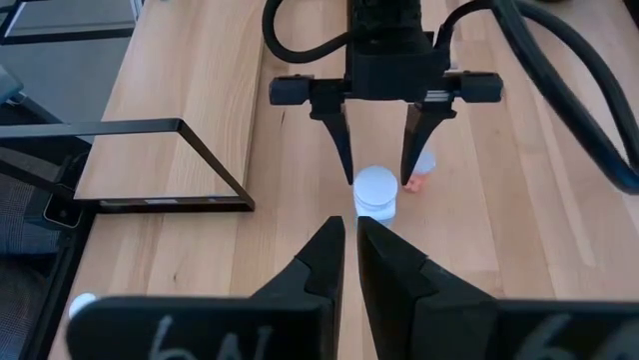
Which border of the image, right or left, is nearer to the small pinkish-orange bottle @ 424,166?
right
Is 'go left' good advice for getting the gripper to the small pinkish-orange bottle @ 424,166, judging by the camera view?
no
